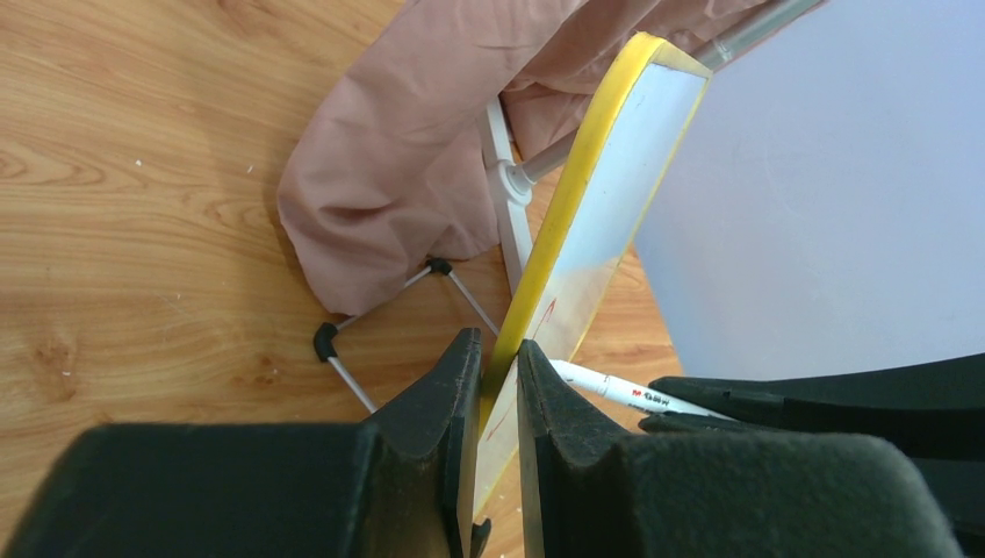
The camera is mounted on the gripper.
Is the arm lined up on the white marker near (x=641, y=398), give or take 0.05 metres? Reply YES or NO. NO
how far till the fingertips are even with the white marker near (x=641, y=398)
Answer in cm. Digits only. 1.0
